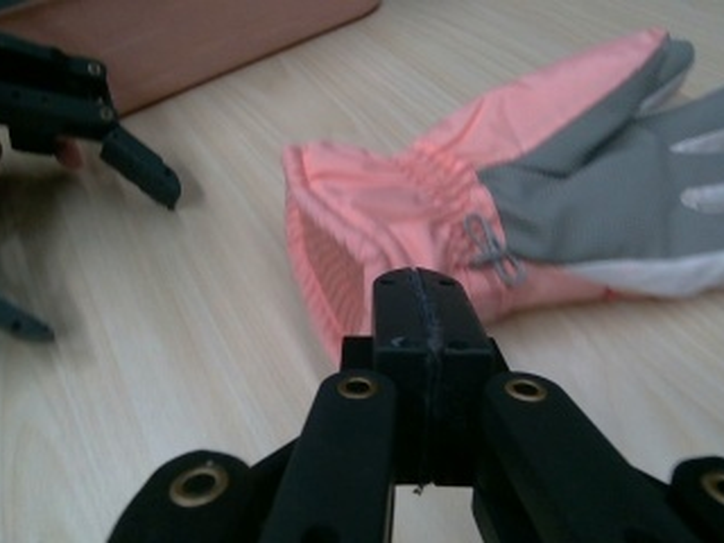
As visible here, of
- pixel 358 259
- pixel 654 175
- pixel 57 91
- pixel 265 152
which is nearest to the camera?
pixel 358 259

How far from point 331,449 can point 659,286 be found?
0.517ft

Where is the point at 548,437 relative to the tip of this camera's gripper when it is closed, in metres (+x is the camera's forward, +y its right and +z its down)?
(-0.053, 0.014, 0.014)

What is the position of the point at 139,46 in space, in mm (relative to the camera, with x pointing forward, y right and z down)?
(268, -122, -123)

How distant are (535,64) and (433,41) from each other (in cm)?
6.7

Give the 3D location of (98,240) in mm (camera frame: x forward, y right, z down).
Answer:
(241, -129, -15)

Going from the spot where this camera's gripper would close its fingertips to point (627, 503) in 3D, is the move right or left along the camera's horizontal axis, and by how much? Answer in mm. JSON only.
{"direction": "right", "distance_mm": 18}

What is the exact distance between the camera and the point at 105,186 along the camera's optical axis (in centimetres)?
26.5

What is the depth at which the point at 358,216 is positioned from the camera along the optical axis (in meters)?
0.16

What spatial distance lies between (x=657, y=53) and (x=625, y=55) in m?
0.01

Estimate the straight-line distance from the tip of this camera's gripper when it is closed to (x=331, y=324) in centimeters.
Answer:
7.1

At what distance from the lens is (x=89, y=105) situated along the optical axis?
0.22m

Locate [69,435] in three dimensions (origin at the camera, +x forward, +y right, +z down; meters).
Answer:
(0.180, -0.108, 0.060)

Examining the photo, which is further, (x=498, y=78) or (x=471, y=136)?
(x=498, y=78)

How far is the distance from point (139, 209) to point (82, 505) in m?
0.14

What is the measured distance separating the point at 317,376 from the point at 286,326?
0.087 feet

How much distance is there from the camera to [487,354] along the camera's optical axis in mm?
75

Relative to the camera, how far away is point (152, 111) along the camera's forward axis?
11.87 inches

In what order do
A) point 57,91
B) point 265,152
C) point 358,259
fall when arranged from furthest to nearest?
point 265,152, point 57,91, point 358,259

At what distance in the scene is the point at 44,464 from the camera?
175mm

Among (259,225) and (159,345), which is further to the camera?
(259,225)

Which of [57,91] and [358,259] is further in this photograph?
[57,91]

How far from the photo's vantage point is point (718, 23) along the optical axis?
0.29 meters

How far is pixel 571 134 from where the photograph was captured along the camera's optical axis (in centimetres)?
18.3

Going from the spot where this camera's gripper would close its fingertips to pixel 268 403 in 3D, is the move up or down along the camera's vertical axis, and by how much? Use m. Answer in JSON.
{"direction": "down", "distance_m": 0.041}

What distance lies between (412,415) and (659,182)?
0.15 metres

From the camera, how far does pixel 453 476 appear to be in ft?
0.26
